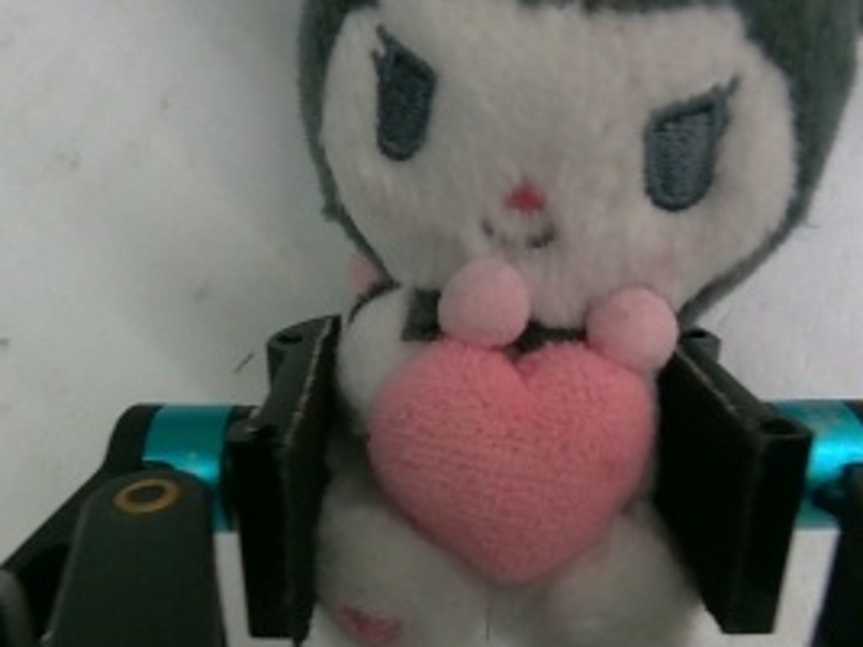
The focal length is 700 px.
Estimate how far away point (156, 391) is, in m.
0.125
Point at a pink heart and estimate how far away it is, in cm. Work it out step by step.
Location: (510, 442)
Edge pixels: (410, 363), (614, 515)
Span in the image = √((614 - 410)² + (515 - 363)²) = 254 px
Real span ≈ 2.6 cm
Distance from the camera = focal length × real span / span in the image = 700 × 2.6 / 254 = 7.2 cm
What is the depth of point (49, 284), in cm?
12.8
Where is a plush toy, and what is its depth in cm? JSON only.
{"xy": [571, 111], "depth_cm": 6.7}
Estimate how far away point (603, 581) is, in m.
0.075
